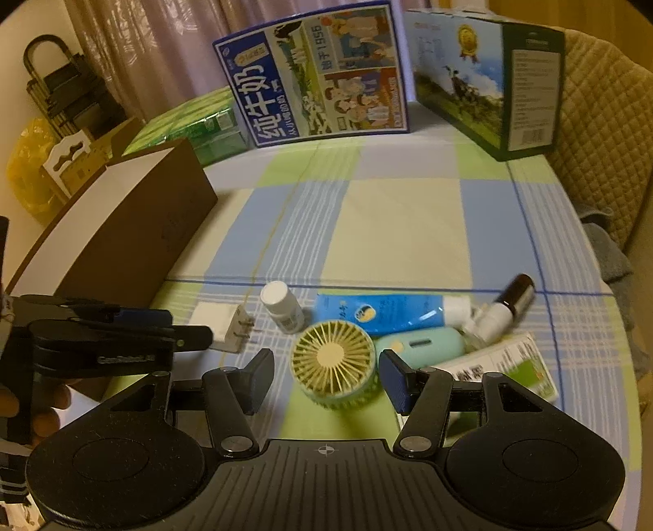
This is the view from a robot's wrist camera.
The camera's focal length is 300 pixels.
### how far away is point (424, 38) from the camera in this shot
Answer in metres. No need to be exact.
0.37 m

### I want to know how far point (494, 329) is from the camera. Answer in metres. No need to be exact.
0.20 m

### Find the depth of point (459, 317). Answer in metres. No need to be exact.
0.22 m

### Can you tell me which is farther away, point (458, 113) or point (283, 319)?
point (458, 113)

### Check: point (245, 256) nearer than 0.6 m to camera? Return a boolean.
true

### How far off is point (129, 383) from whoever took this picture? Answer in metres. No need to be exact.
0.27 m

